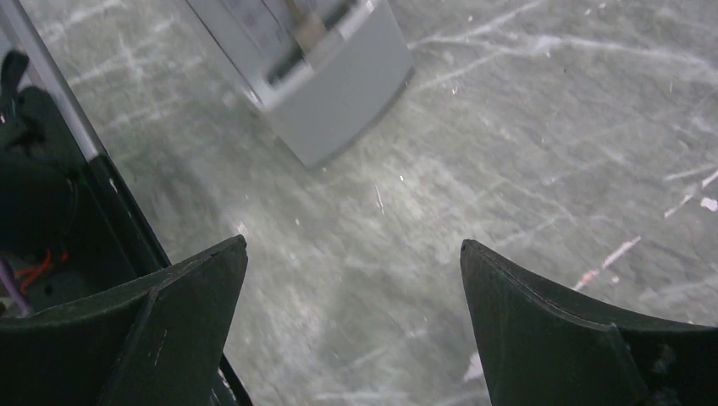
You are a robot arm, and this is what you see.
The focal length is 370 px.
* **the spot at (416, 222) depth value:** 20.9 cm.
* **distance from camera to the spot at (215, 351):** 12.0 cm.
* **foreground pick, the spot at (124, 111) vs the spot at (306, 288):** The spot at (306, 288).
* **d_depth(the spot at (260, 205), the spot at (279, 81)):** 3.9 cm.
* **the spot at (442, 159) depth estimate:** 21.3 cm.
